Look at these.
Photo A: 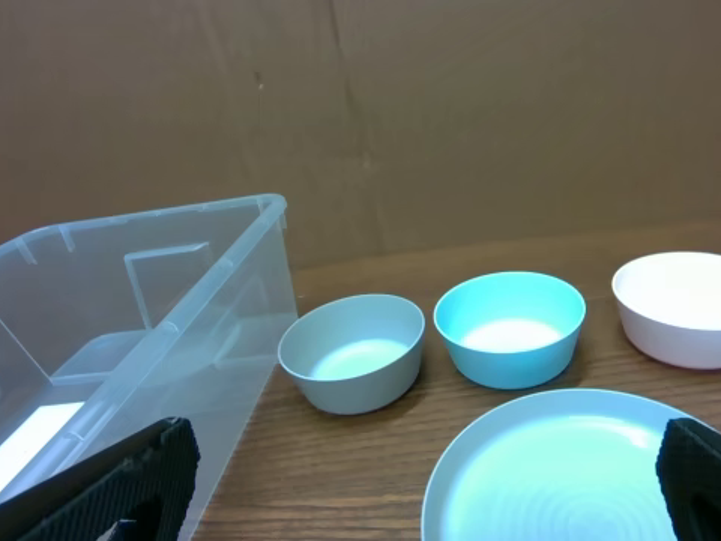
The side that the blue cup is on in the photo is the right.
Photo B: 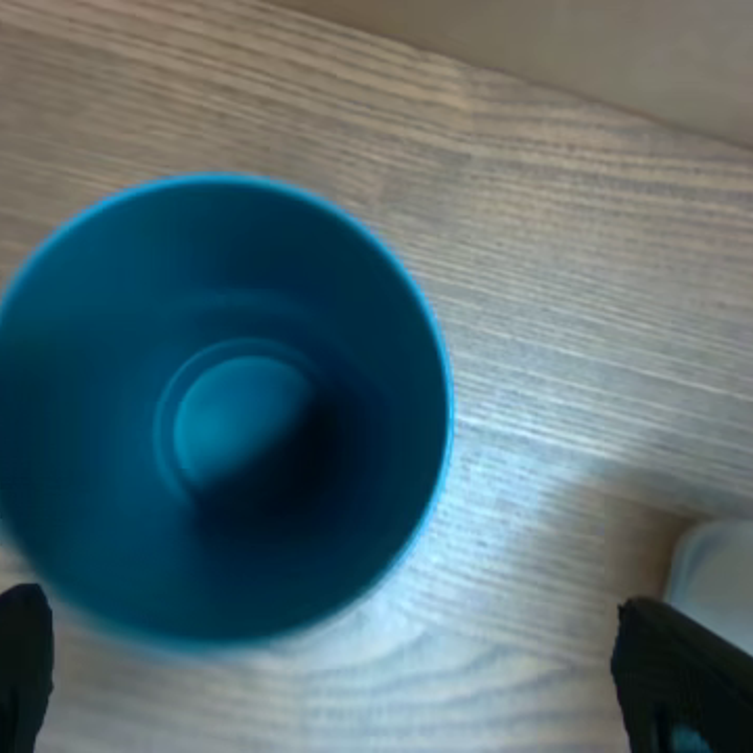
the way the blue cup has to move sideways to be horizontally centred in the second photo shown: right.
